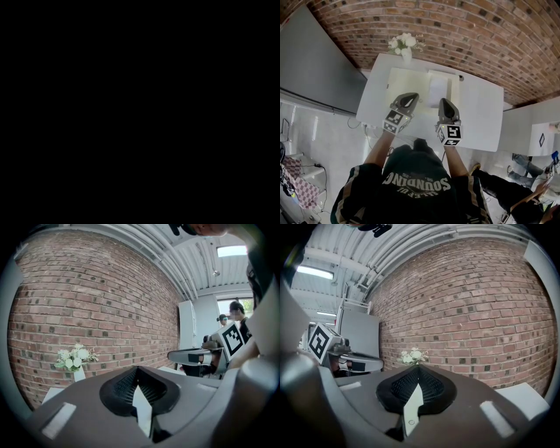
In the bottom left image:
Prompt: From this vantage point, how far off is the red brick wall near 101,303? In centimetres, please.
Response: Close to 41.0 centimetres.

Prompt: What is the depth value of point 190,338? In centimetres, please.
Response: It's roughly 105.2 centimetres from the lens.

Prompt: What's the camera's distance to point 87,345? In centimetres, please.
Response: Maybe 36.1 centimetres.

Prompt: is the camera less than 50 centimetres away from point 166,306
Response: No

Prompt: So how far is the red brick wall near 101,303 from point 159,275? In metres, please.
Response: Around 1.218 metres, point to point.

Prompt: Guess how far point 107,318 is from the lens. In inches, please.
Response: About 17.6 inches.

